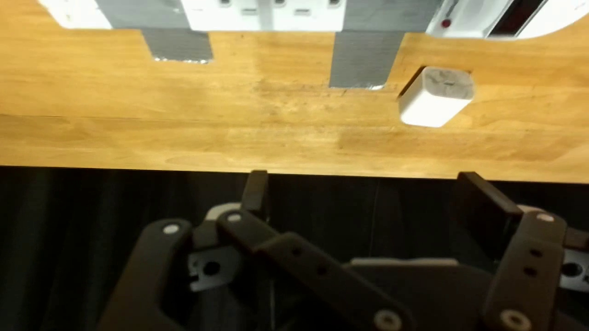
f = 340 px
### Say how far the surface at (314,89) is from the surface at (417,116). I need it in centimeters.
9.1

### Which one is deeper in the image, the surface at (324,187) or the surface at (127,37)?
surface at (324,187)

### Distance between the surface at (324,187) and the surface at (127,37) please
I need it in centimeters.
39.6

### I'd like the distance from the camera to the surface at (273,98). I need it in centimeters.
31.7

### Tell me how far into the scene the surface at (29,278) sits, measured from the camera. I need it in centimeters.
52.1

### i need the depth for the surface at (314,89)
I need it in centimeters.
30.1

